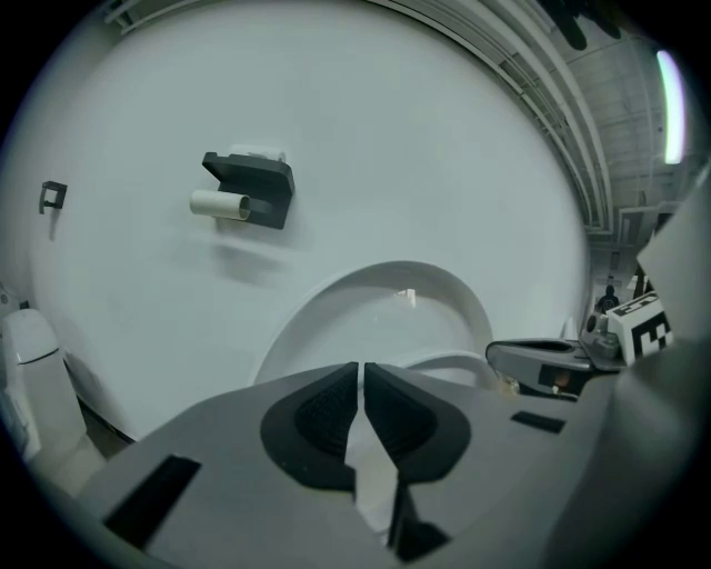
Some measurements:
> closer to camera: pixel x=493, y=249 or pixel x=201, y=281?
pixel x=201, y=281
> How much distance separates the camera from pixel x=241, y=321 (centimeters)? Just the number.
31.3
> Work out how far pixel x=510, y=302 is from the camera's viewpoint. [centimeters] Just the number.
55.0
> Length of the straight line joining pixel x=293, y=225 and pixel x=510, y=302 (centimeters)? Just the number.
81.9
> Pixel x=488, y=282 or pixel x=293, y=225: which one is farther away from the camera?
pixel x=488, y=282
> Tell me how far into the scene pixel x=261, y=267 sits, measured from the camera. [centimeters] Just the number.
31.6
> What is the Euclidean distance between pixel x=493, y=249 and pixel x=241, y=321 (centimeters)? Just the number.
77.2
